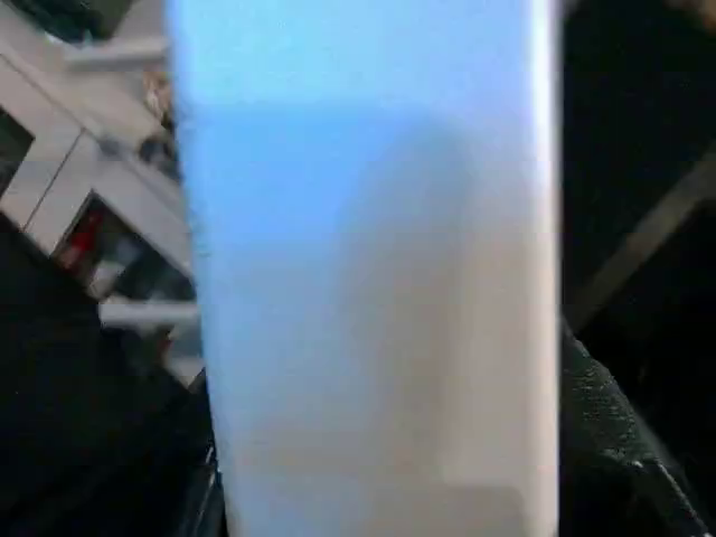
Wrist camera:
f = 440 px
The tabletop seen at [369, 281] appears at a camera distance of 0.057 m.
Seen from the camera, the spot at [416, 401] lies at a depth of 0.060 m.
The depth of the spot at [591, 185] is 0.561 m.
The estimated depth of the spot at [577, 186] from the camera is 0.564 m.
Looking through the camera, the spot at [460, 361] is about 0.059 m away.
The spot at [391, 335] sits 0.058 m from the camera.
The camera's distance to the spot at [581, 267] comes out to 0.571 m.
